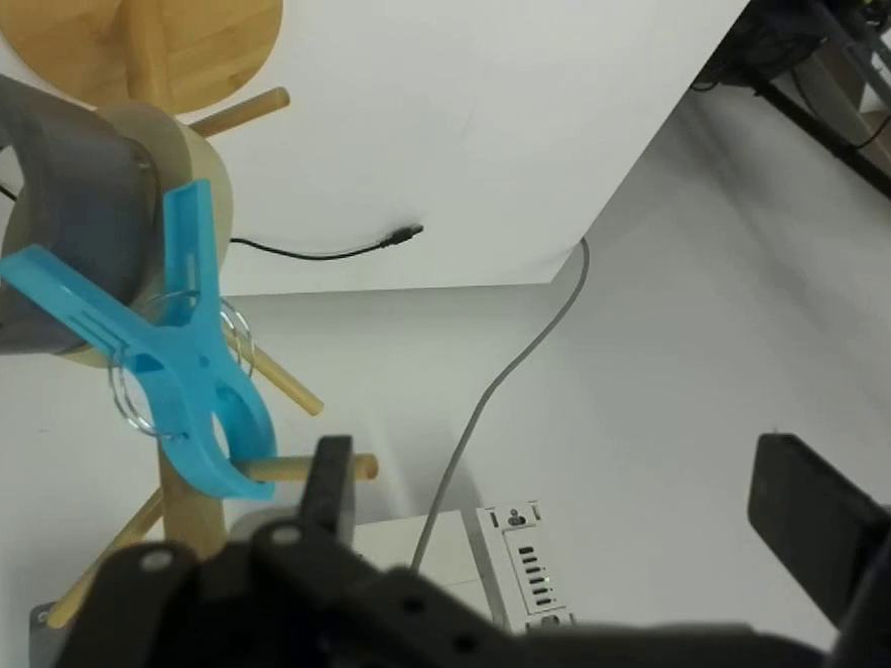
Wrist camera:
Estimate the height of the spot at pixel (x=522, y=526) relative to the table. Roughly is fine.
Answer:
0.28 m
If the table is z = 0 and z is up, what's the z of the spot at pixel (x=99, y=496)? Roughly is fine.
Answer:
0.17 m
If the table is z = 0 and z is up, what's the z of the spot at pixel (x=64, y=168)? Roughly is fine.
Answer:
0.21 m
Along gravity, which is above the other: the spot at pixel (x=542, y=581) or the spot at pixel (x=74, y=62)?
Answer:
the spot at pixel (x=542, y=581)
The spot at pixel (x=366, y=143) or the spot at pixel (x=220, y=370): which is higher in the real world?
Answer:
the spot at pixel (x=220, y=370)
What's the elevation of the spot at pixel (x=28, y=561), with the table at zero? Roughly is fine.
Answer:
0.22 m
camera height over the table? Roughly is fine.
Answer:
0.41 m
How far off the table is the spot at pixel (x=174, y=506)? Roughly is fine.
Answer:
0.31 m
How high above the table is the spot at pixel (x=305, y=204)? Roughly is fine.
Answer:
0.00 m
